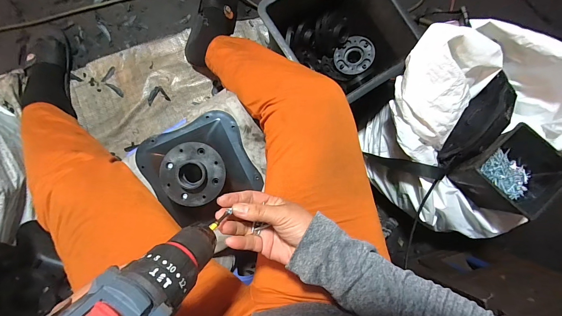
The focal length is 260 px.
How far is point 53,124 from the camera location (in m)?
0.512

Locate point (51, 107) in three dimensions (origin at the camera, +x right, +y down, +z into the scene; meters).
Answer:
(-0.497, -0.109, 0.573)

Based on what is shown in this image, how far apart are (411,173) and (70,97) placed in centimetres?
86.5

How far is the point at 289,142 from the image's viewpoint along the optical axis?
0.386 metres

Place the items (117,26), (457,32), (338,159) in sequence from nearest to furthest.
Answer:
(338,159) → (457,32) → (117,26)

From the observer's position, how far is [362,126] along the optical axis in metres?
0.692

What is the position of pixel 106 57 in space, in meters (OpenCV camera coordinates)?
(-0.462, -0.265, 0.700)

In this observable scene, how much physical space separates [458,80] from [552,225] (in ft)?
2.760

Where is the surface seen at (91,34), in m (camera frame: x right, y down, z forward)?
(-0.501, -0.326, 0.700)

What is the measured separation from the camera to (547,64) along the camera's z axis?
484 mm

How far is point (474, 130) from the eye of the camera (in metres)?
0.494

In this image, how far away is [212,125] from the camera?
468mm

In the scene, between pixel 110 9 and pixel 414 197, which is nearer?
pixel 414 197

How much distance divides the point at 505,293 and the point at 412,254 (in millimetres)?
250

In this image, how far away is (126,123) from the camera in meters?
0.694

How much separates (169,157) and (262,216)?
0.189 m

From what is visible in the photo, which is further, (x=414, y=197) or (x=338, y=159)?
(x=414, y=197)

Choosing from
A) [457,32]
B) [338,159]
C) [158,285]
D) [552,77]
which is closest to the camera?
[158,285]

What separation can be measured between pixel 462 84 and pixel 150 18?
0.767 meters

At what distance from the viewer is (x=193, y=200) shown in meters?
0.400

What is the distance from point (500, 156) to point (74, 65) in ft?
3.392

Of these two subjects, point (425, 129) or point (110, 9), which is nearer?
point (425, 129)

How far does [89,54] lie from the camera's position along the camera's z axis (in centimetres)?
70.2
